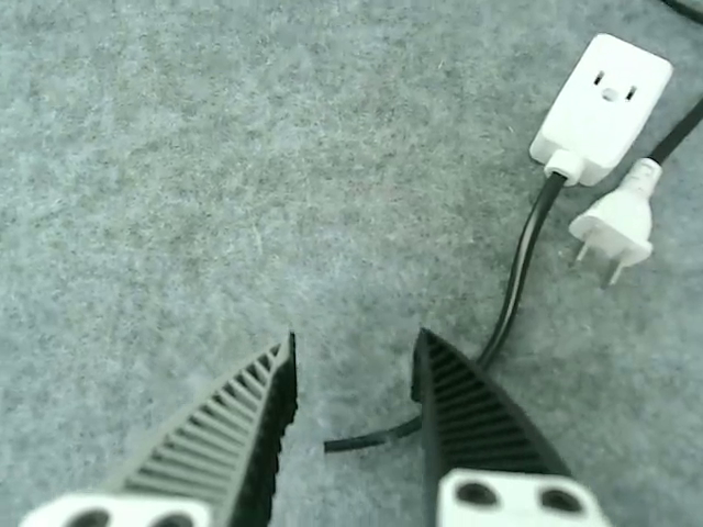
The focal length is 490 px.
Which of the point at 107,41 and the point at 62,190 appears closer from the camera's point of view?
the point at 62,190

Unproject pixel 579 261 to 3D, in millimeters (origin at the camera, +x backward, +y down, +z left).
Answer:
(-173, -1, -80)

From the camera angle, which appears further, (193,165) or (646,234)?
(193,165)

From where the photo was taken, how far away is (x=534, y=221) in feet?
0.56

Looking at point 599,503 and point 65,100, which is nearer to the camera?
point 599,503

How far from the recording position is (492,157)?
187 millimetres

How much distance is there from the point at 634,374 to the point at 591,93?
95mm

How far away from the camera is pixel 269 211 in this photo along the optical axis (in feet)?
0.60

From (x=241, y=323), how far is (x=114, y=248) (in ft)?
0.18

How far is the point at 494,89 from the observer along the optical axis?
0.645ft

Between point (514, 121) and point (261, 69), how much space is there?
0.10m

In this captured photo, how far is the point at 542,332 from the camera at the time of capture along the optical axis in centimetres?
16.6

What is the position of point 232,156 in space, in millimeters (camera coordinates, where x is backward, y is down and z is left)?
(-191, -41, 45)

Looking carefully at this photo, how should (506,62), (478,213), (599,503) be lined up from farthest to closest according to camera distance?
1. (506,62)
2. (478,213)
3. (599,503)

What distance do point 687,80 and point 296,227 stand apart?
16.4cm

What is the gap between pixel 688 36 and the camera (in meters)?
0.20

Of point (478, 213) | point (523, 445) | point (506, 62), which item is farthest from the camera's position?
point (506, 62)

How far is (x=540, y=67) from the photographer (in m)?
0.20

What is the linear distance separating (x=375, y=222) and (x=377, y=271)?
0.74 inches

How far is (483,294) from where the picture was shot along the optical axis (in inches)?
6.70

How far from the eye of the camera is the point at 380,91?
0.20 meters

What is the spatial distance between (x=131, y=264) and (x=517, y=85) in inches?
6.38

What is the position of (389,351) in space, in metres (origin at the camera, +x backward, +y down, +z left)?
(-0.165, 0.029, -0.013)
